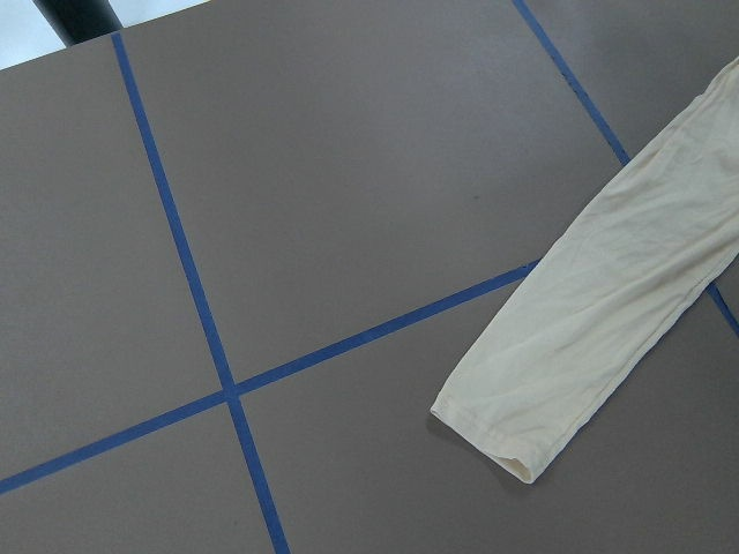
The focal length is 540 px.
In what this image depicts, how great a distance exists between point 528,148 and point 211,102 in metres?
0.305

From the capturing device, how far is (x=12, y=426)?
420mm

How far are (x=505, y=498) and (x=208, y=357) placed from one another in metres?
0.255

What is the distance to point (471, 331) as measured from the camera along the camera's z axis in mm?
441

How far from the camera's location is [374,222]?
475 mm

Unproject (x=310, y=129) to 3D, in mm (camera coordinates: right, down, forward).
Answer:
(-57, -142, 508)

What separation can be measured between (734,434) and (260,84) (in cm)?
50.9

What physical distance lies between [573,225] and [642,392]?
14.9 cm

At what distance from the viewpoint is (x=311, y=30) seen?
54.7 centimetres

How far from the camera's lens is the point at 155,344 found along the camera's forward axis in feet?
1.445

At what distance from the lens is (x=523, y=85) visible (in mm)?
521

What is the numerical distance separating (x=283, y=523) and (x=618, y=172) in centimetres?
41.2

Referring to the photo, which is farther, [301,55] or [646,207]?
[301,55]

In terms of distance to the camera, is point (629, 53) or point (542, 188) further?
point (629, 53)

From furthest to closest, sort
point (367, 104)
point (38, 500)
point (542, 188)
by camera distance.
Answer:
point (367, 104), point (542, 188), point (38, 500)

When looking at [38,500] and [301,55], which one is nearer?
[38,500]

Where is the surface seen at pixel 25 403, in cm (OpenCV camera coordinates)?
(-27.4, 9.8, 42.6)

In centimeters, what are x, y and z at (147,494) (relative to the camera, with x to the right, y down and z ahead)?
(-16.7, 16.1, 40.2)

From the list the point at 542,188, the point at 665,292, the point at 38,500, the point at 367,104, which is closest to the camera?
the point at 38,500

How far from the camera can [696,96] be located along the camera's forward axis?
51.5 cm

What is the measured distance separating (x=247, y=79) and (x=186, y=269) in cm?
20.3

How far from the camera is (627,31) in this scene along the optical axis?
0.542 m

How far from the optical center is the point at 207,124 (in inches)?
20.12
